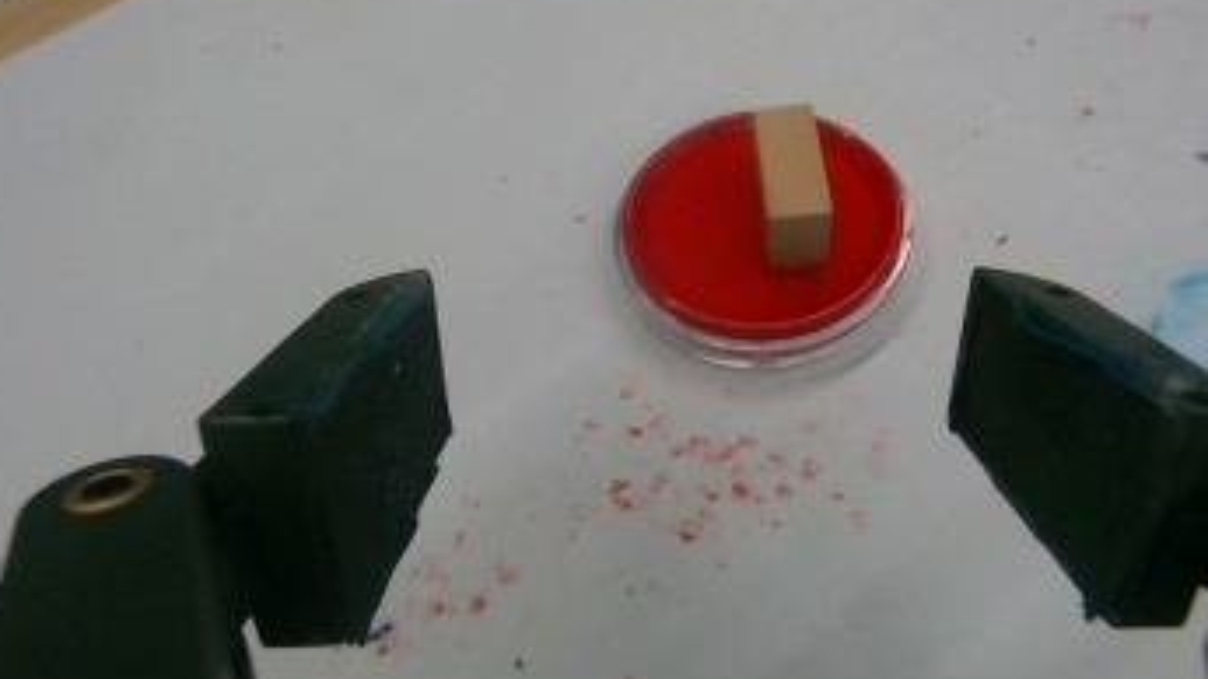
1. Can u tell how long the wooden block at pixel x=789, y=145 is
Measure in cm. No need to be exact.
About 4 cm
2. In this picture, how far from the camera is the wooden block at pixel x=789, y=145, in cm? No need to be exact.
About 19 cm
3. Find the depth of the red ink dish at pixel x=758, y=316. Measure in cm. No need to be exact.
About 19 cm
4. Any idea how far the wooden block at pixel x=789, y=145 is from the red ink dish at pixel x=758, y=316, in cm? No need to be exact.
About 4 cm
